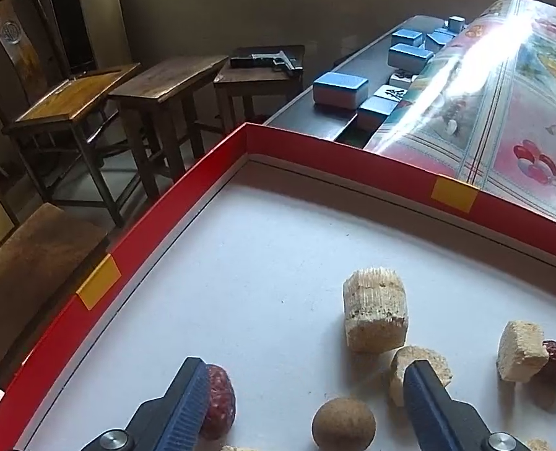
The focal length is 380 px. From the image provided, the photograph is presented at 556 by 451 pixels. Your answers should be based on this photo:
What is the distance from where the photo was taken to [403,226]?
208 mm

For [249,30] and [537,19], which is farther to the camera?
[249,30]

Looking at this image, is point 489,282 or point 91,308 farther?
point 489,282

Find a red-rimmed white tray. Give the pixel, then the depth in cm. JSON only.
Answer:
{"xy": [434, 193], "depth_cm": 20.4}

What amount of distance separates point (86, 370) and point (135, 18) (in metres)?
1.89

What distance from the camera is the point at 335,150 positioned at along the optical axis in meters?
0.22

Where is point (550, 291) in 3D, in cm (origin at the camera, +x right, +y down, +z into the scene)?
(15.2, 3.3, 17.2)

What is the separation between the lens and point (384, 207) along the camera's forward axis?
0.22 metres

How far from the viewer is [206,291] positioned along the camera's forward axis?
0.18 meters

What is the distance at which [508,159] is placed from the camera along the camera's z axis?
25.1 cm

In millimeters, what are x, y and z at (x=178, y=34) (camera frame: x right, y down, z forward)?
(-464, -884, 1559)

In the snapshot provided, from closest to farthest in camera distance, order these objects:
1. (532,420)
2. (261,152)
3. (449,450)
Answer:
1. (449,450)
2. (532,420)
3. (261,152)

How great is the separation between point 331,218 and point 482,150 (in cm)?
13.9

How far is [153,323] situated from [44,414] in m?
0.07

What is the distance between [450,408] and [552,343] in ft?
0.31

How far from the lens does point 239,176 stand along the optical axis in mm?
240

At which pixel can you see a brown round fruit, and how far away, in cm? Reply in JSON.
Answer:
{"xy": [342, 424], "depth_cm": 11.3}

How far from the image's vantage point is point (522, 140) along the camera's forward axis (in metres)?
0.26

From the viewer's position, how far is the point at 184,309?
0.17 metres
